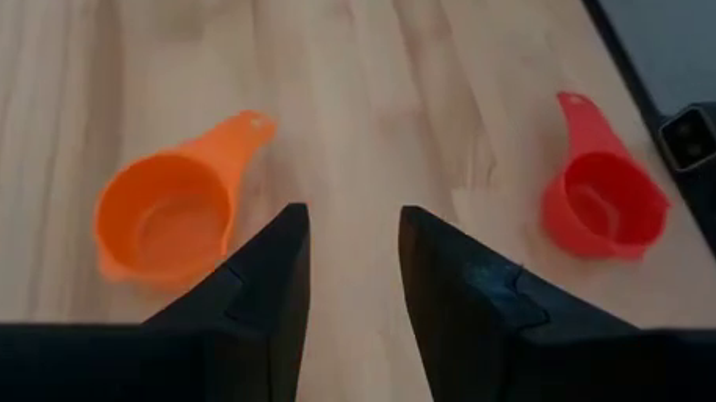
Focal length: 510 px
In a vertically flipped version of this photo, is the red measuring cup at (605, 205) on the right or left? right
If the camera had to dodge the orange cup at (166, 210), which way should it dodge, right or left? right
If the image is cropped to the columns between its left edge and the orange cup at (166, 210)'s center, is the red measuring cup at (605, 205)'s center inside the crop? no
